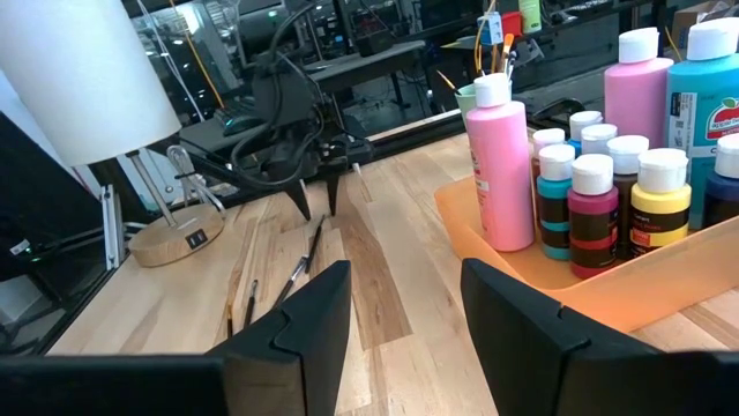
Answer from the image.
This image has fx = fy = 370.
Query: In the camera's picture, would you move the gripper up or down to point at the pink bottle seen at (497, 120)?
Result: Up.
Query: how far is the hand from the orange tray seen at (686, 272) at the finger tips
Report lengths in centimeters.
Result: 22.9 centimeters.
Query: 30 centimeters forward along the gripper axis — would that still leave it short of the teal bottle seen at (555, 155)? (yes/no)
Result: No.
Query: How far is the pink bottle seen at (497, 120) from where the picture was taken (centimeters)?
Result: 30.5 centimeters.
Query: what sideways move puts the gripper in line with the teal bottle seen at (555, 155) (centimeters)?
Result: Right by 13.3 centimeters.
Query: Measure the sideways offset of the pink bottle seen at (497, 120) from the jaws. Report lengths in centimeters.
Result: Right by 8.7 centimeters.
